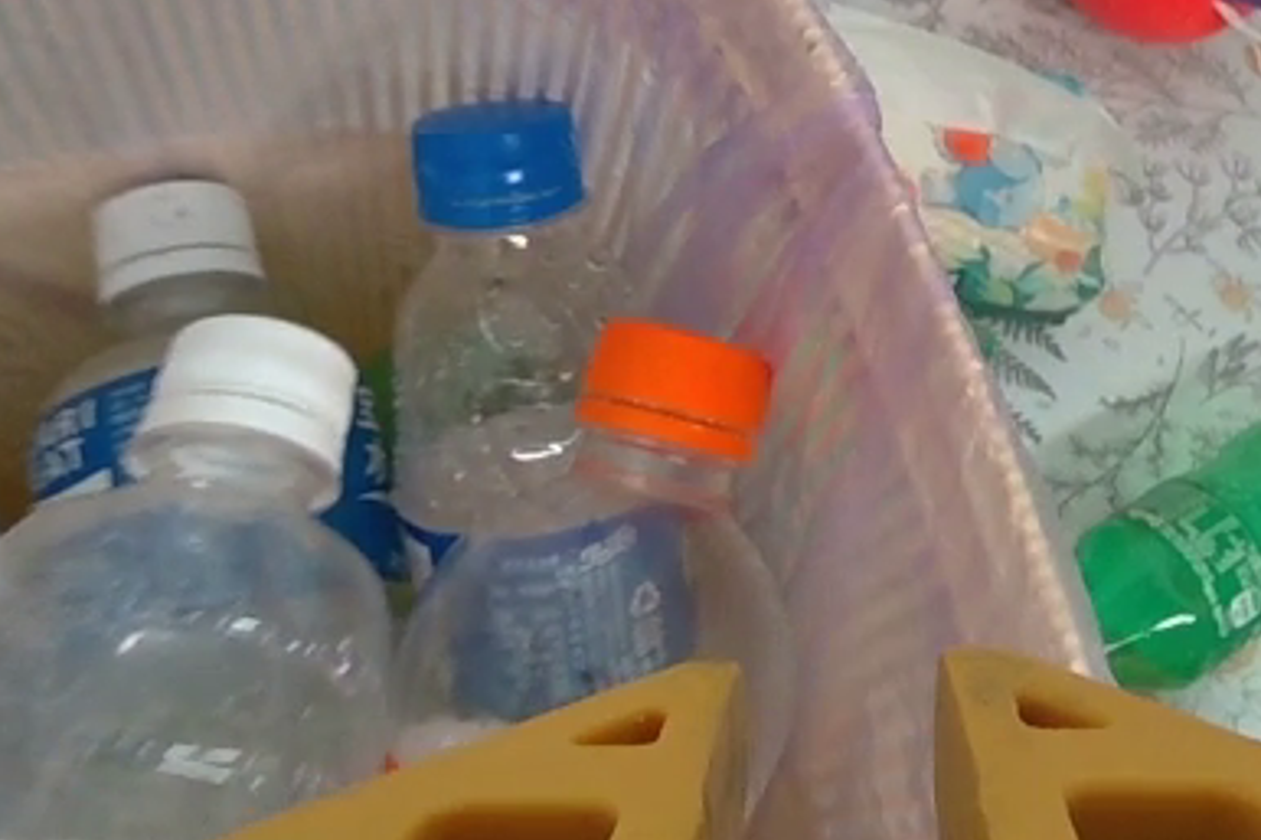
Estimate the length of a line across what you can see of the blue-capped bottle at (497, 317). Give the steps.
Actual span: about 7.7 cm
Opposite edges: (479, 526), (517, 99)
Span in the image = sqrt((517 - 479)^2 + (526 - 99)^2) = 429 px
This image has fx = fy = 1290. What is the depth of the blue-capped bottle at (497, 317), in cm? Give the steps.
Distance from the camera = focal length * actual span / span in the image = 1290 * 7.7 / 429 = 23.2 cm
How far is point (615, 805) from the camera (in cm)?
7.1
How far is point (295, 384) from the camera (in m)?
0.20
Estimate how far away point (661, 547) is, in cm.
20.0
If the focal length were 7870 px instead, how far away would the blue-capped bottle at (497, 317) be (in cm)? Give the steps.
Distance from the camera = focal length * actual span / span in the image = 7870 * 7.7 / 429 = 141.3 cm
